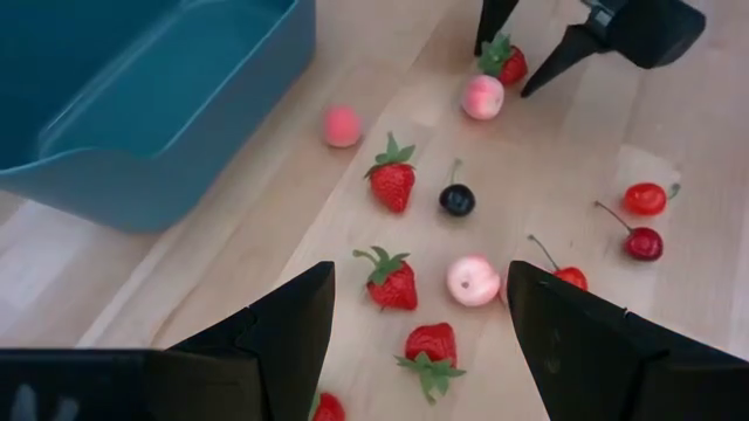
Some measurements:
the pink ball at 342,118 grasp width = 2.8 cm
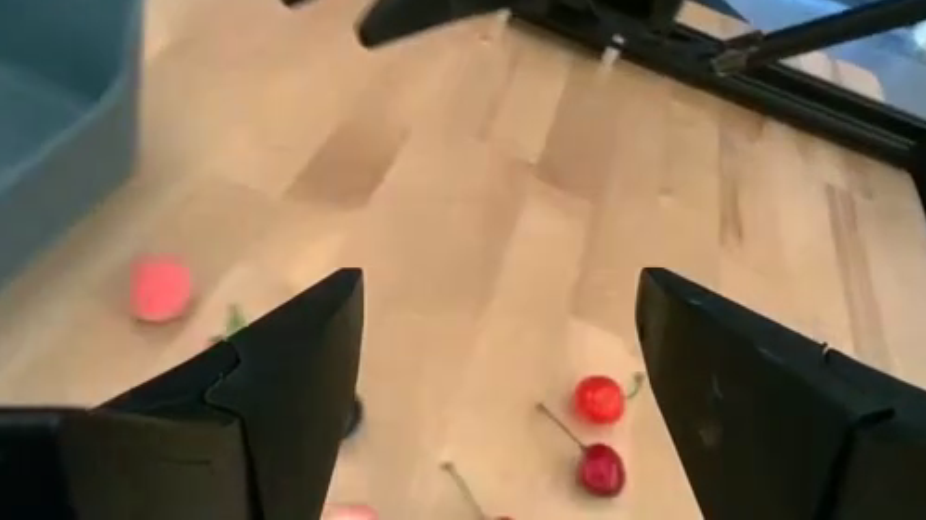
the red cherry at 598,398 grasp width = 2.5 cm
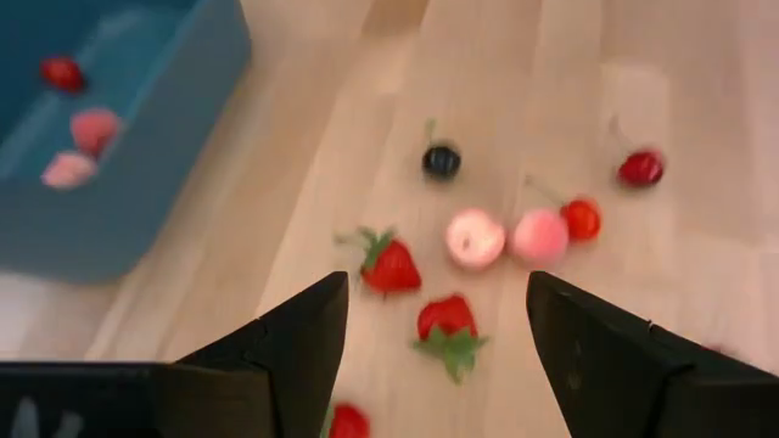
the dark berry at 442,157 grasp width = 2.4 cm
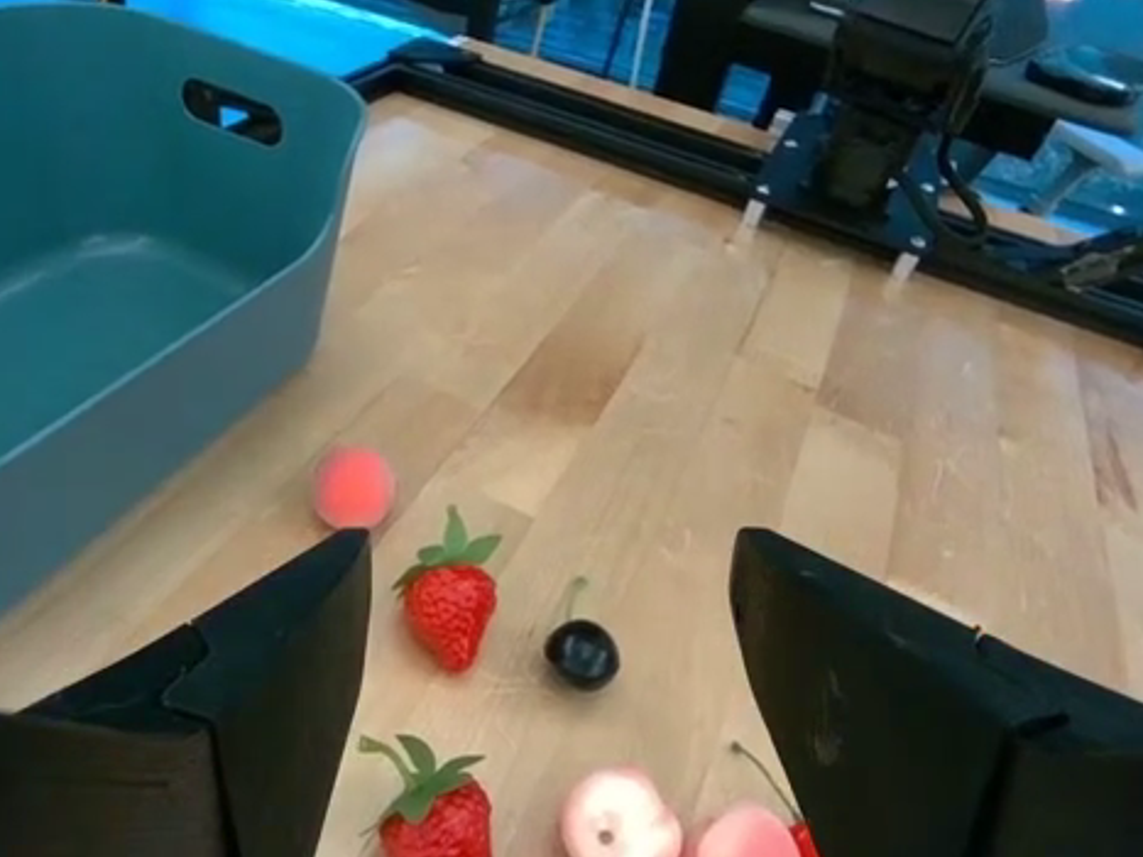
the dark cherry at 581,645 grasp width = 2.3 cm
